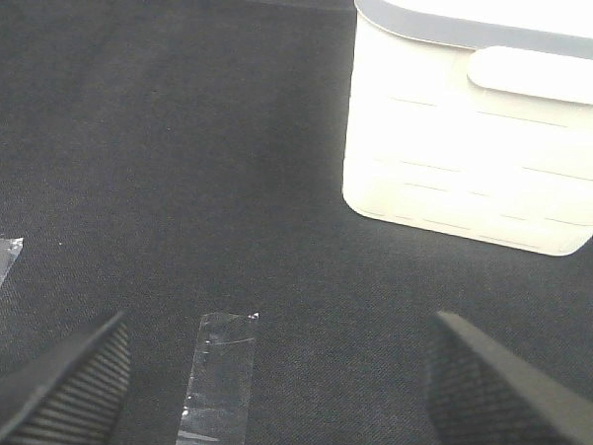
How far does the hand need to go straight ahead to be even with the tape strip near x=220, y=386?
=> About 0.184 meters, forward only.
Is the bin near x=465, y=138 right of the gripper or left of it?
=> Right, as far as I can tell.
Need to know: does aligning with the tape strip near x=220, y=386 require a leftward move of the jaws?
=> Yep.
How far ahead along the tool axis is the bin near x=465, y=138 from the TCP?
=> I'd say 0.245 meters.
